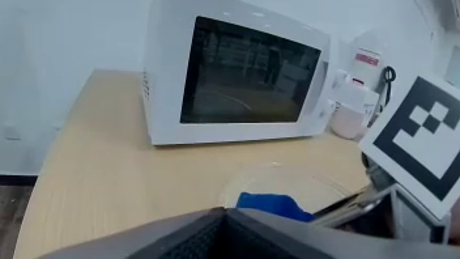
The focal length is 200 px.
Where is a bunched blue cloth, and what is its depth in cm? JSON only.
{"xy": [268, 203], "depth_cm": 17.3}
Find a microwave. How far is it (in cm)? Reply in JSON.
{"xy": [237, 71], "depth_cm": 32.1}
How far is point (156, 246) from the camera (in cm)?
6.6
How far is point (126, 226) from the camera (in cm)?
18.3
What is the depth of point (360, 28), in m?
1.554
